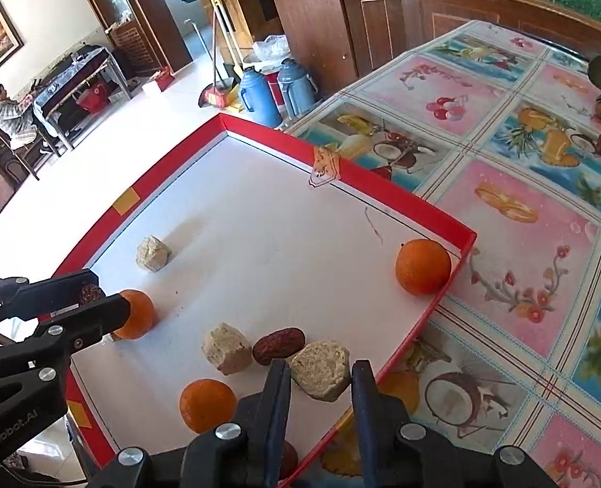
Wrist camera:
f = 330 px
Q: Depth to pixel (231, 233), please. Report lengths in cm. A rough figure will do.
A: 25 cm
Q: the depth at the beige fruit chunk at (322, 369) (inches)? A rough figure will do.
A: 4 in
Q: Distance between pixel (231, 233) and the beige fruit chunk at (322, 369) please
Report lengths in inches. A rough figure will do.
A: 6 in
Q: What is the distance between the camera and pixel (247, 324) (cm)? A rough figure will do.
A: 20 cm
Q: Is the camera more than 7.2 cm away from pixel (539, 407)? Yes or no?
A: yes
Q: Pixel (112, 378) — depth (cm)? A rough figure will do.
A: 20 cm
